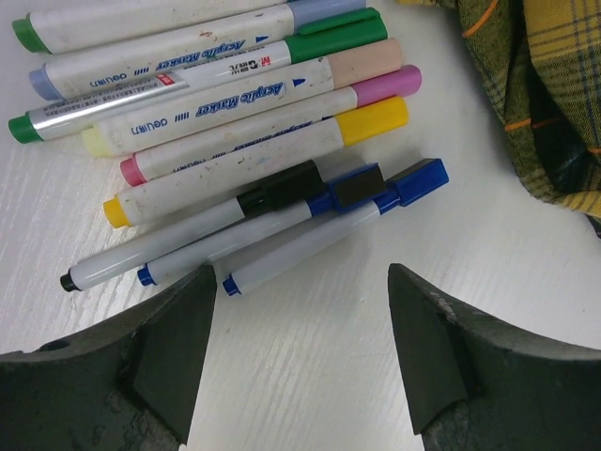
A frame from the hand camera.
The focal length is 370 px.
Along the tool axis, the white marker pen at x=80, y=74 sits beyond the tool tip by 4 centimeters.
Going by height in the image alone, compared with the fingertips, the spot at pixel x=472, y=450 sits lower.
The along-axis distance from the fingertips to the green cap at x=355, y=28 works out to 7 centimeters.
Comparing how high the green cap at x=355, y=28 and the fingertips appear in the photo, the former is higher.
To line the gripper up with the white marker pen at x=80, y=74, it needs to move 7 centimeters left.
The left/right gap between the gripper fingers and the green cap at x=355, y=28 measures 2 centimeters right.
